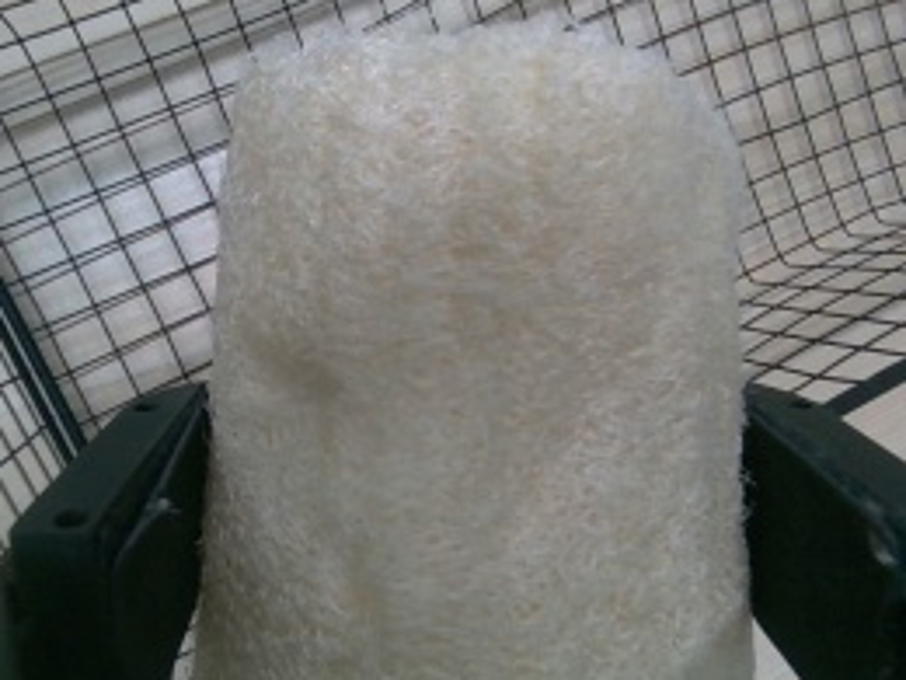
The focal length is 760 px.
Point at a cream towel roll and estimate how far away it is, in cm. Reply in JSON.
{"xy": [482, 437], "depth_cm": 7.2}
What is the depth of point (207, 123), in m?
0.199
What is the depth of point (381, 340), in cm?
7.2
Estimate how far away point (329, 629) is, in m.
0.074
